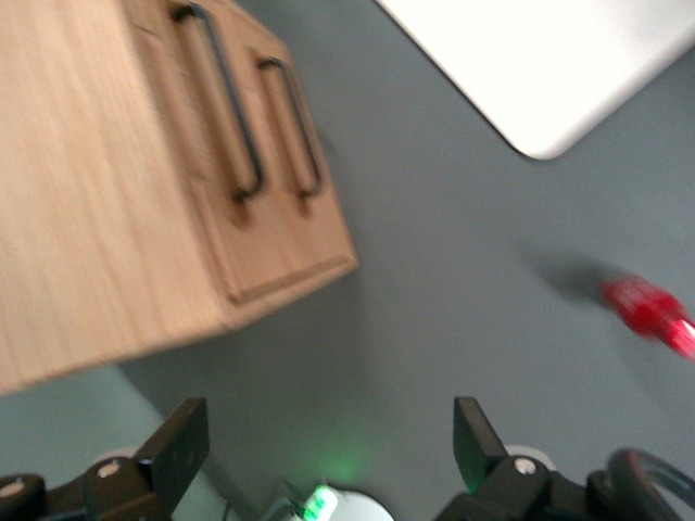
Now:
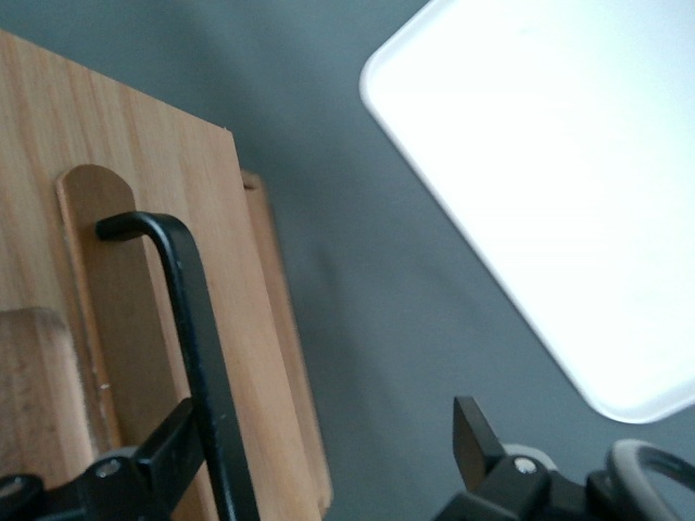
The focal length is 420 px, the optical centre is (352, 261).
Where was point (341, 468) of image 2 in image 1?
[358, 241]
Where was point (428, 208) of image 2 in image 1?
[400, 44]
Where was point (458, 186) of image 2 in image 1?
[419, 24]
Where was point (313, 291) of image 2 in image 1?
[327, 118]
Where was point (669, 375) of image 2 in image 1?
[561, 125]
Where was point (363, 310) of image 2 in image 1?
[363, 124]
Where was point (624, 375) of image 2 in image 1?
[535, 131]
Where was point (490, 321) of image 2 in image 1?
[448, 114]
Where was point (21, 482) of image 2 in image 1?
on the gripper
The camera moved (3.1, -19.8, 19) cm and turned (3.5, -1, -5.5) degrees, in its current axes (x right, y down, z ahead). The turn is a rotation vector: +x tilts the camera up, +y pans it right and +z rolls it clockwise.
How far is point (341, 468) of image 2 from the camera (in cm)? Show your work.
Match in image 1: (358, 241)
Lens distortion: small
Corrected for the turn = (358, 241) rotated by (-3.5, 1, 5.5) degrees = (366, 268)
Parallax in y = 268 − 468 = -200 px
Pixels from centre = 268 − 261 = 7 px
Depth = (focal length × move down − pixels from centre × move ahead) / parallax = (420 × (-19.8) − 7 × 19) / (-200) = (-8316 − 133) / (-200) = -8449 / (-200) = 42.2 cm
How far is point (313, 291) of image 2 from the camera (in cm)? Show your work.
Match in image 1: (327, 118)
Lens distortion: small
Corrected for the turn = (327, 118) rotated by (-3.5, 1, 5.5) degrees = (347, 145)
Parallax in y = 145 − 291 = -146 px
Pixels from centre = 145 − 261 = -116 px
Depth = (focal length × move down − pixels from centre × move ahead) / parallax = (420 × (-19.8) − (-116) × 19) / (-146) = (-8316 − (-2204)) / (-146) = -6112 / (-146) = 41.9 cm
